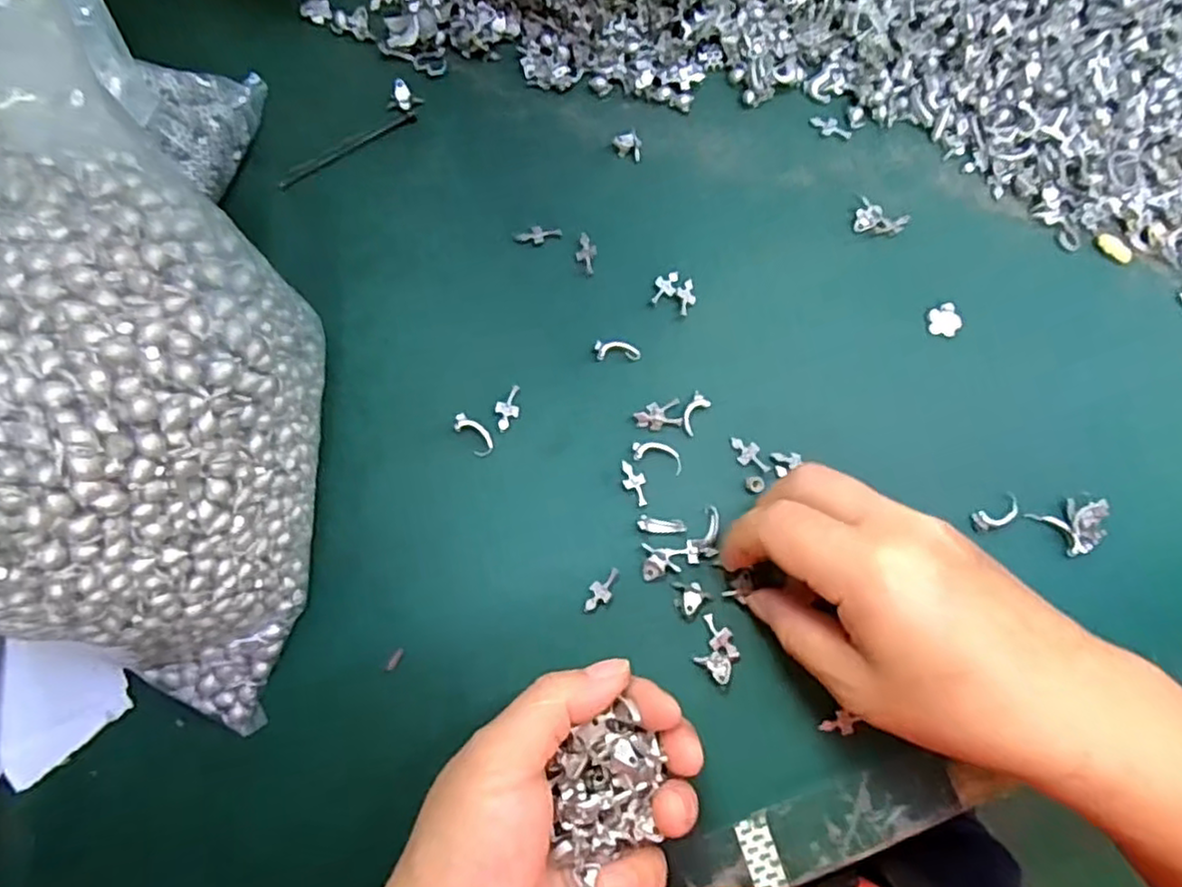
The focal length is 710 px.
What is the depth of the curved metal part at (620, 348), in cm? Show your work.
Edges: (593, 350), (640, 351)
Physical size ≈ 2.1 cm
Apparent size = √((640 − 593)² + (351 − 350)²) = 47 px
Depth = focal length × physical size ÷ apparent size = 710 × 2.1 ÷ 47 = 31.7 cm
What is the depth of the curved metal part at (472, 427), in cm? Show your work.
Edges: (456, 414), (491, 452)
Physical size ≈ 2.3 cm
Apparent size = √((491 − 456)² + (452 − 414)²) = 52 px
Depth = focal length × physical size ÷ apparent size = 710 × 2.3 ÷ 52 = 31.4 cm
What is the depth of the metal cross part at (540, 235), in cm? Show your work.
Edges: (512, 237), (562, 233)
Physical size ≈ 2.3 cm
Apparent size = √((562 − 512)² + (237 − 233)²) = 50 px
Depth = focal length × physical size ÷ apparent size = 710 × 2.3 ÷ 50 = 32.7 cm
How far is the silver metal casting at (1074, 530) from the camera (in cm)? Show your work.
Edges: (1024, 515), (1110, 514)
Physical size ≈ 3.7 cm
Apparent size = √((1110 − 1024)² + (515 − 514)²) = 86 px
Depth = focal length × physical size ÷ apparent size = 710 × 3.7 ÷ 86 = 30.5 cm
